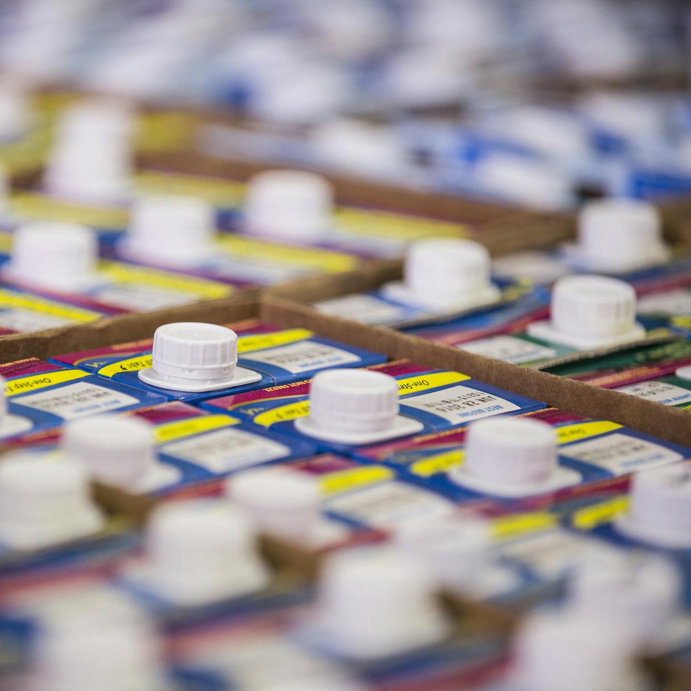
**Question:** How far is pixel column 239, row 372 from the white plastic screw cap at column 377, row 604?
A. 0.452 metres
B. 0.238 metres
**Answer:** B

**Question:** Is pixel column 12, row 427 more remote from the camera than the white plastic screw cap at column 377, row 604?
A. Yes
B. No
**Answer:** A

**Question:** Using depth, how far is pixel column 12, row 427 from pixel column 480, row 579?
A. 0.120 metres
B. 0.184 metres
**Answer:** B

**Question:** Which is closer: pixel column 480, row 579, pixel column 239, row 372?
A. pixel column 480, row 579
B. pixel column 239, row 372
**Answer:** A

